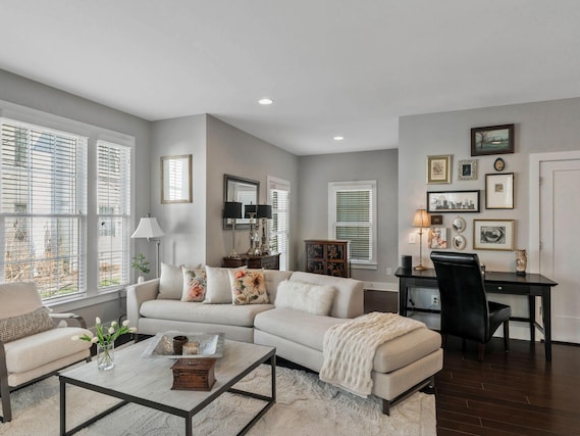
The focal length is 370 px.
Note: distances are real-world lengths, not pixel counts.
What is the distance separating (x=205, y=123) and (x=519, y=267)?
4.06m

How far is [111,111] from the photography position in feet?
14.6

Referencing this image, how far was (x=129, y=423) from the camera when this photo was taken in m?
2.40

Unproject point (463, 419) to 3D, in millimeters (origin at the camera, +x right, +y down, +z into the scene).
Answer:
(1178, 1367, 2553)

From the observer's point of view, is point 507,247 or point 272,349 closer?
point 272,349

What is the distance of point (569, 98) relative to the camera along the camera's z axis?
4.17 metres

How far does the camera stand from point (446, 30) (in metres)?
2.65

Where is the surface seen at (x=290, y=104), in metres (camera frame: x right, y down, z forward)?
(0.00, -1.32, 4.31)

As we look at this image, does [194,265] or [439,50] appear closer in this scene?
[439,50]

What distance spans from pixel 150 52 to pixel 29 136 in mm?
1635

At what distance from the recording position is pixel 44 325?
2987 mm

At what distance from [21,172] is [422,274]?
4.31 metres

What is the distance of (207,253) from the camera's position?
470 centimetres

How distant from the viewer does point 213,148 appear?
15.8 ft

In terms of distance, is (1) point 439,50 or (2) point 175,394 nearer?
(2) point 175,394

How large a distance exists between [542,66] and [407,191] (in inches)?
76.5

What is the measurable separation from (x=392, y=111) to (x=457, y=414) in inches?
132

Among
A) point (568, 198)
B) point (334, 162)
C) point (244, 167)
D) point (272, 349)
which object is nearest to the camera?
point (272, 349)

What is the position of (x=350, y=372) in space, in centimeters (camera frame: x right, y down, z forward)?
(43, 110, 265)

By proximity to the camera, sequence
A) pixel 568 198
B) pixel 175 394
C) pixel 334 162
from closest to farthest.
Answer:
pixel 175 394
pixel 568 198
pixel 334 162

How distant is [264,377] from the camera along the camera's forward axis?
3114 millimetres

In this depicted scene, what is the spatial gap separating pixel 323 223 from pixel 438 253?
13.5 feet

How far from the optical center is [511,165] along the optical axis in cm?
438
